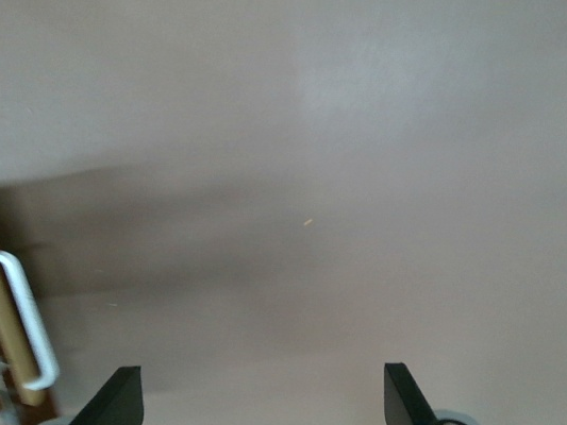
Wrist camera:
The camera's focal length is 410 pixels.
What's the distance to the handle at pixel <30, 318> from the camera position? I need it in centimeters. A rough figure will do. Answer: 47 cm
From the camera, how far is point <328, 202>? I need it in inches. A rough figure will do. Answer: 22 in
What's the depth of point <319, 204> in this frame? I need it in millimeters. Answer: 571 mm
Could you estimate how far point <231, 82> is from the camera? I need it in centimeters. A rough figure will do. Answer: 55 cm
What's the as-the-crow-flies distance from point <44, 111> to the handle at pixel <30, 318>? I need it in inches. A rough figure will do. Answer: 11 in
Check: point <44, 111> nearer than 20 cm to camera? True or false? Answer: False
